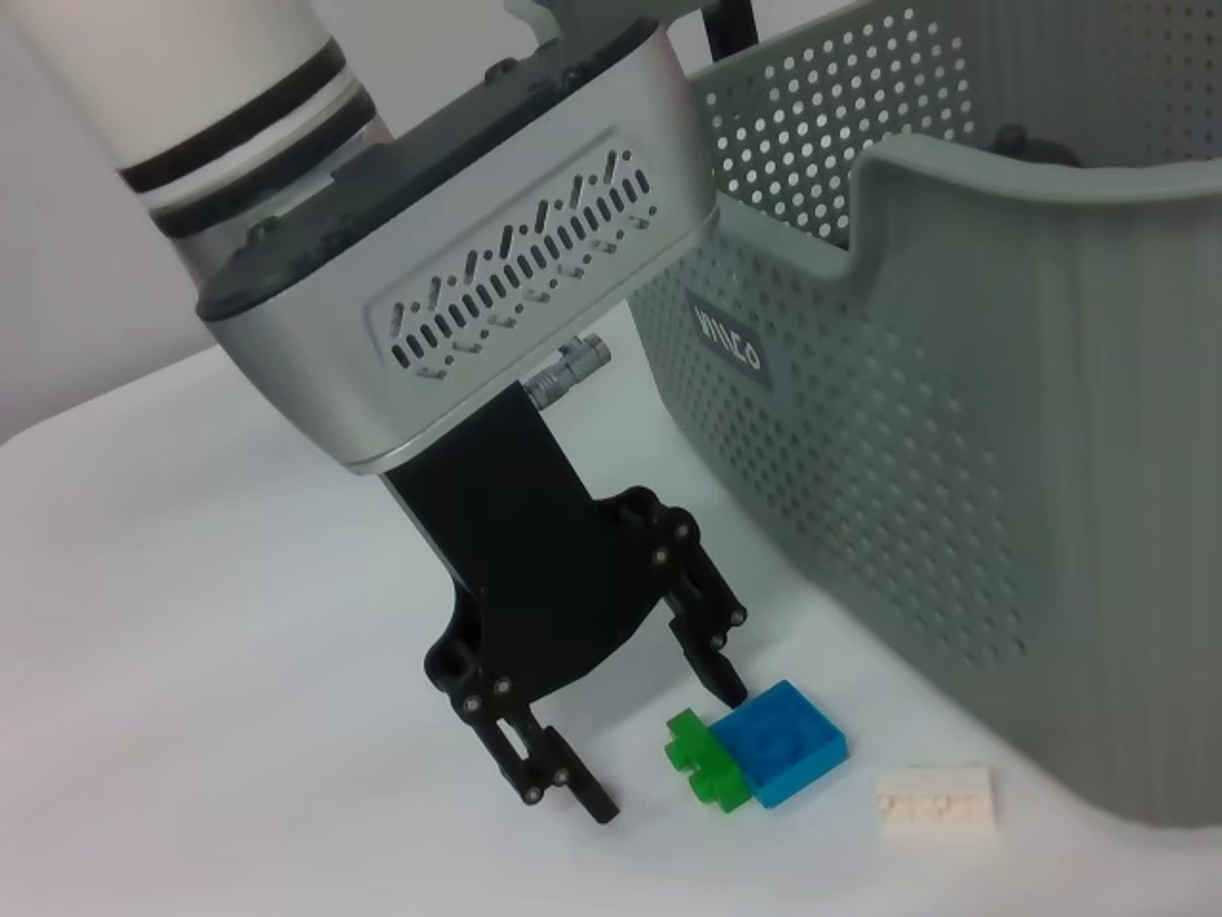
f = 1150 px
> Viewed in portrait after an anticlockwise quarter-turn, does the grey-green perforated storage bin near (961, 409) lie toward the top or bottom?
top
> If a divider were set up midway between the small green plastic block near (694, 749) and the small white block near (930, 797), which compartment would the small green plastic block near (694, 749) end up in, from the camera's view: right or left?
left
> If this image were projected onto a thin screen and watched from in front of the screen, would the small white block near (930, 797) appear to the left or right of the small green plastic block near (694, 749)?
right
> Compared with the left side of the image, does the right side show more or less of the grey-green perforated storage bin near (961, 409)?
more
